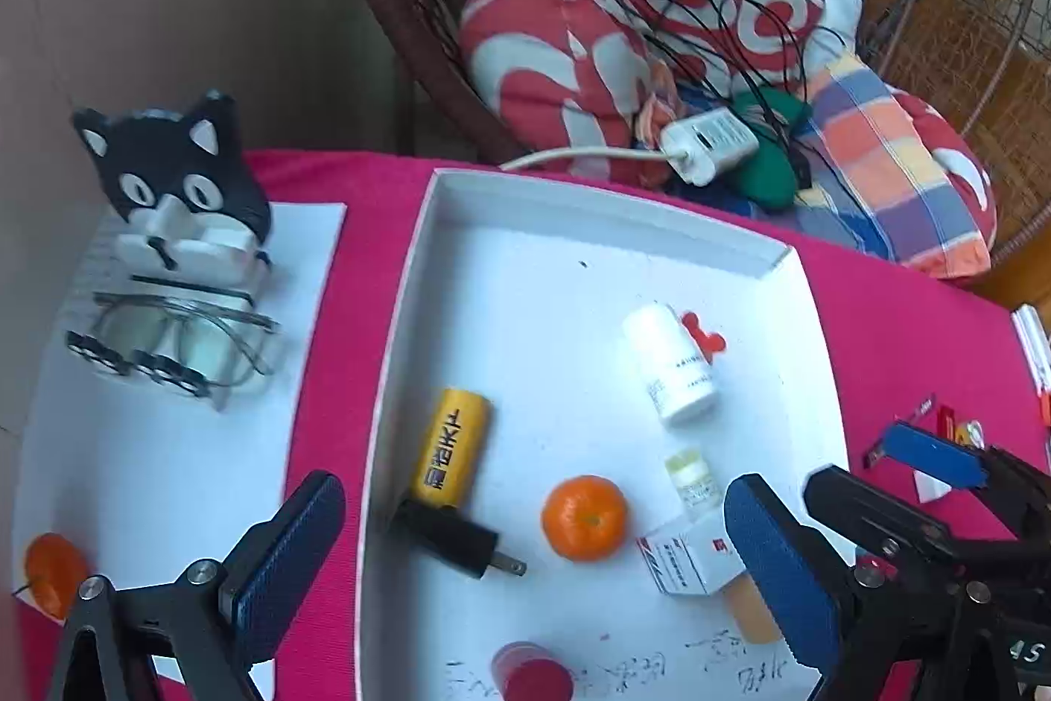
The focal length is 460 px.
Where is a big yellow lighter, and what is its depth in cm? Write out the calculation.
Position in the image: (447, 462)
Edges: (433, 506), (470, 392)
Size in pixels = √((470 − 433)² + (506 − 392)²) = 120 px
Actual size ≈ 5.7 cm
Distance = focal length × actual size / size in pixels = 460 × 5.7 / 120 = 21.9 cm
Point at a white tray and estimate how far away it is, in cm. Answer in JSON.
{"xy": [521, 281], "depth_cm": 26.9}
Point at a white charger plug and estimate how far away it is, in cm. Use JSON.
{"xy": [707, 143], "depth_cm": 33.7}
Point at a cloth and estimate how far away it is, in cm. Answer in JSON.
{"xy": [906, 351], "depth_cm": 32.9}
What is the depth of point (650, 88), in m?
0.35
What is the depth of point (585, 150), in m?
0.31
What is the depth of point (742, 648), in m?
0.20
